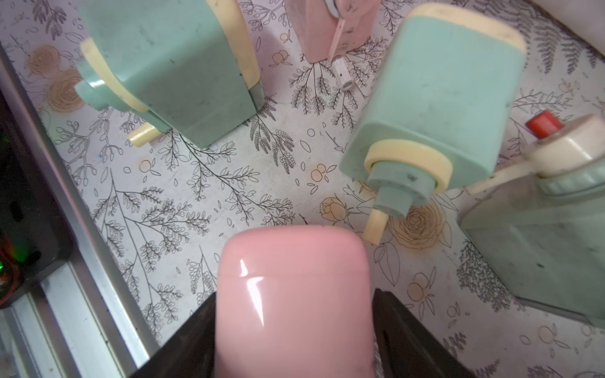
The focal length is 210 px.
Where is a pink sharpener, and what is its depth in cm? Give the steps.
Pixel: (295, 328)
Edges: (216, 301), (371, 301)
Size in the image = 371 − 216 = 155 px
Actual size ≈ 5.3 cm
Distance from the camera = focal length × actual size / size in the image = 210 × 5.3 / 155 = 7.2 cm
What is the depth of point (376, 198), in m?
0.096
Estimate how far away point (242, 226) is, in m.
0.151
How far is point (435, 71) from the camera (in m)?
0.084
